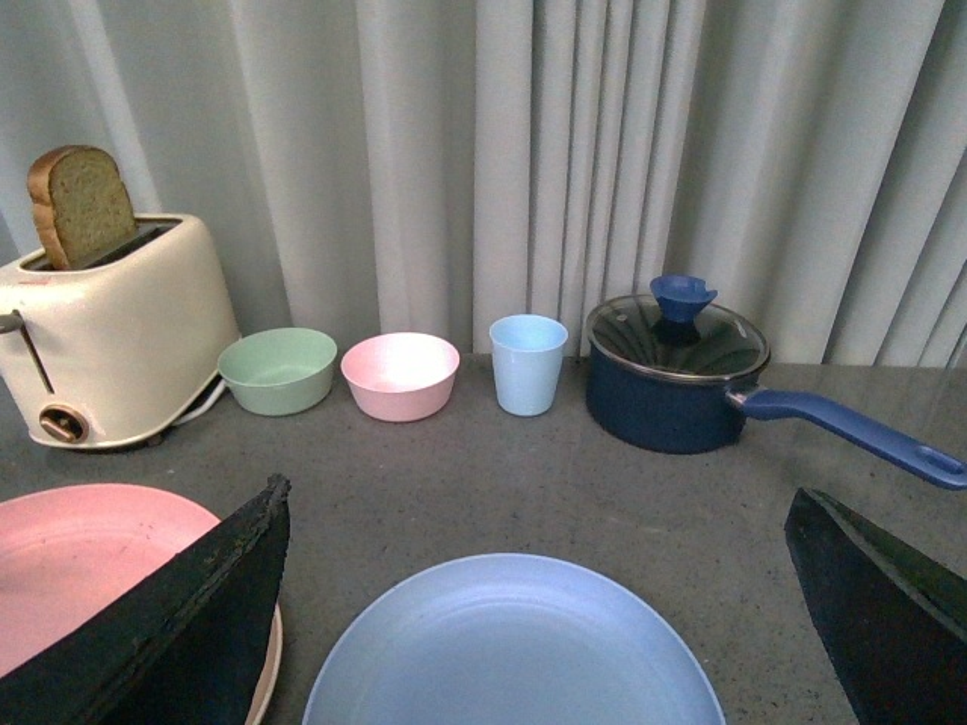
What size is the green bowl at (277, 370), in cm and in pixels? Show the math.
True size ≈ 11.1 cm
Edge pixels: (219, 371), (333, 371)
Size in the image = 333 - 219 = 114 px
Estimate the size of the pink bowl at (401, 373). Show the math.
True size ≈ 11.1 cm
Edge pixels: (346, 377), (454, 377)
Size in the image = 454 - 346 = 108 px
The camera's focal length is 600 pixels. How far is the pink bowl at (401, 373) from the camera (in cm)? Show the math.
Depth = focal length * true size / size in the image = 600 * 11.1 / 108 = 61.7 cm
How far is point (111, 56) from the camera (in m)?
0.546
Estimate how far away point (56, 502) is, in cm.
41.8
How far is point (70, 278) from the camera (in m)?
0.470
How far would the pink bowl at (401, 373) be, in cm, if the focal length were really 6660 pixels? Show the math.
Depth = focal length * true size / size in the image = 6660 * 11.1 / 108 = 684.5 cm
